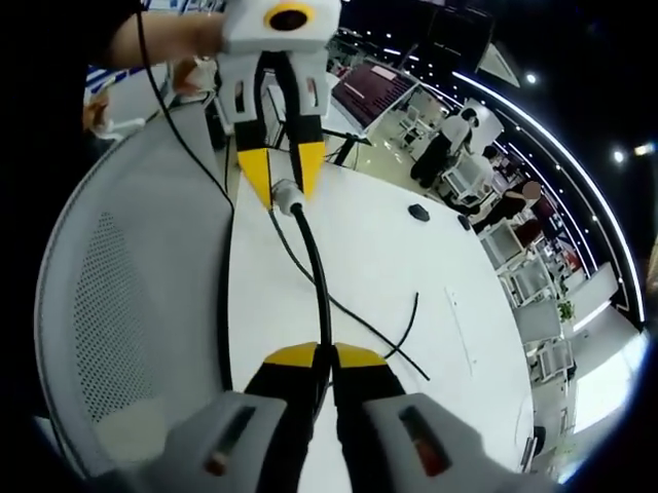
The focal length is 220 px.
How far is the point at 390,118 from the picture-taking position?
15.878 feet

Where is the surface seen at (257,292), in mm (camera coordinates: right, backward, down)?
(-114, -335, 71)

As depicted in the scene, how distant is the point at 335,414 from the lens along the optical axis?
26.3 cm

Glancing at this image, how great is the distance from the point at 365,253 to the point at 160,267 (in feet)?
1.365

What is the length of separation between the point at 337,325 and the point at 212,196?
30.7cm

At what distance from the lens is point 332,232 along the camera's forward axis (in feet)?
1.616

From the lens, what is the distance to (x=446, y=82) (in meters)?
3.684

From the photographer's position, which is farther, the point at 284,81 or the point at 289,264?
the point at 289,264

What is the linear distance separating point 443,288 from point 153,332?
661 millimetres

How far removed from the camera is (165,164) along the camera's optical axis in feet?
0.605

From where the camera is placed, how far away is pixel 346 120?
1.933 ft

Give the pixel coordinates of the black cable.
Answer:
(320, 278)

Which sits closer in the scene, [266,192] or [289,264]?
[266,192]

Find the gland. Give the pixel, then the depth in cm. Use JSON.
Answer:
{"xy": [285, 191], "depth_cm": 14.7}

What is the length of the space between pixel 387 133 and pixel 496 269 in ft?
12.267

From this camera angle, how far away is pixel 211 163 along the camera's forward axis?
0.979ft

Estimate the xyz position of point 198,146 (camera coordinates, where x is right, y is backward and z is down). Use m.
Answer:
(-0.188, -0.250, -0.149)

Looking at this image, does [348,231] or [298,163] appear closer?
[298,163]

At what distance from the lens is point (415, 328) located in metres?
0.436
